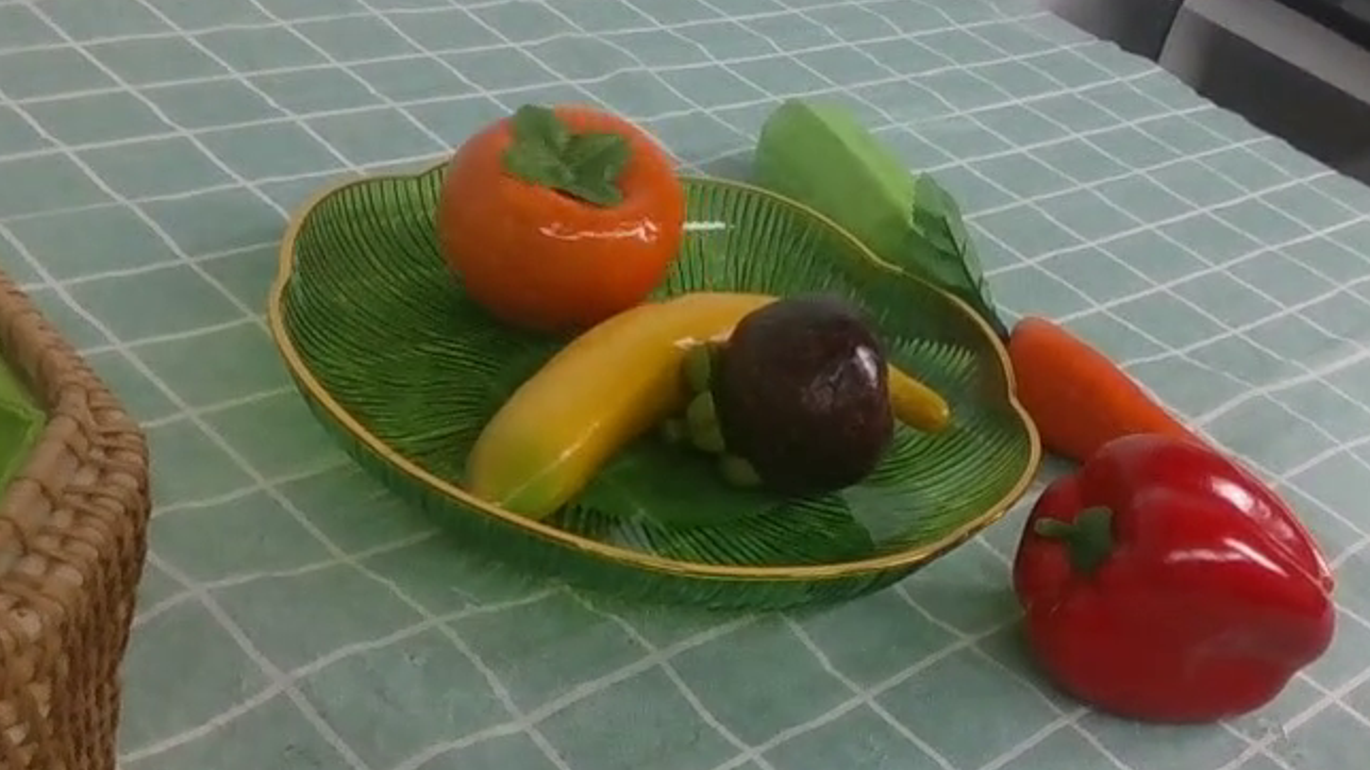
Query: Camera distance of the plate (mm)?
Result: around 616 mm
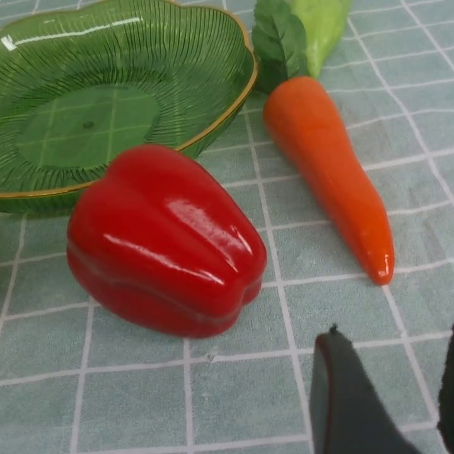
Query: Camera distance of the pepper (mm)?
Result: around 238 mm
